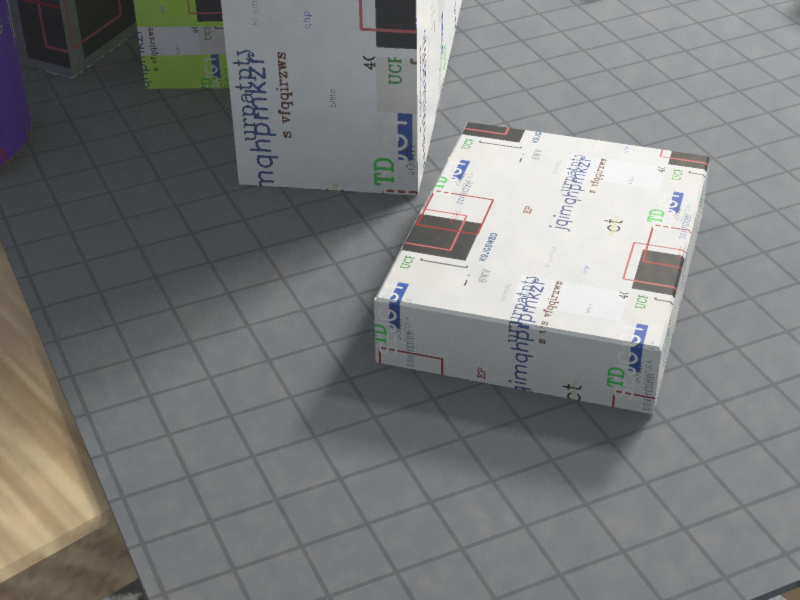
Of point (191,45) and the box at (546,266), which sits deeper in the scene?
point (191,45)
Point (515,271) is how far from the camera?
around 37.5 centimeters
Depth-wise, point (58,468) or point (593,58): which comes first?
point (58,468)
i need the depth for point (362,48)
around 41.4 centimeters
